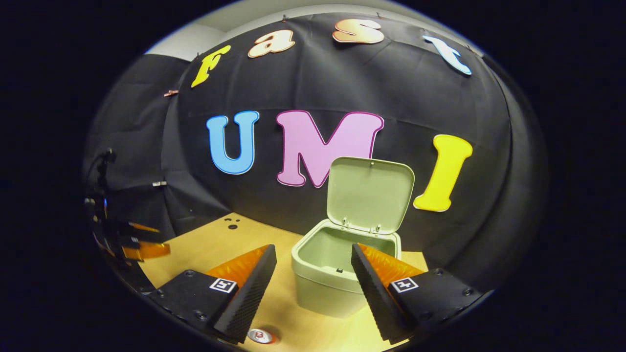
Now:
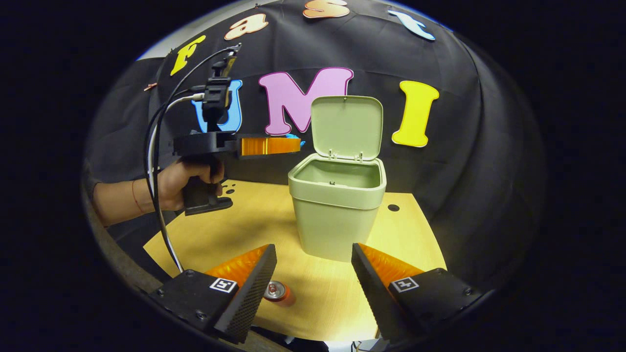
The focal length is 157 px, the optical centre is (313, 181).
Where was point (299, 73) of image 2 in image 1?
[322, 114]
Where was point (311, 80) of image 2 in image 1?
[335, 126]
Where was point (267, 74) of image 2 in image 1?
[287, 110]
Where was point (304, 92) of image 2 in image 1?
[325, 140]
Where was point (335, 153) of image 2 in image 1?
[349, 223]
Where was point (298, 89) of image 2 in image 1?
[319, 136]
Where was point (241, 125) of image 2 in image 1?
[253, 165]
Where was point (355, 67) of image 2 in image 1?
[386, 113]
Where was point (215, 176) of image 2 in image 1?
moved
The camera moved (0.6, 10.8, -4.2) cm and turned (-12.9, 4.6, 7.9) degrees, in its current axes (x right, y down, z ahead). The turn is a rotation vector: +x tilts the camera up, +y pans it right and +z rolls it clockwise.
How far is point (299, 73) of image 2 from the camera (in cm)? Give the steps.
Same point in image 1: (322, 114)
Lens distortion: too large to triangulate
Depth by eye ≈ 42.7 cm
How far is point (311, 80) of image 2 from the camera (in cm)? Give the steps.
Same point in image 1: (335, 126)
Lens distortion: too large to triangulate
Depth by eye ≈ 43.9 cm
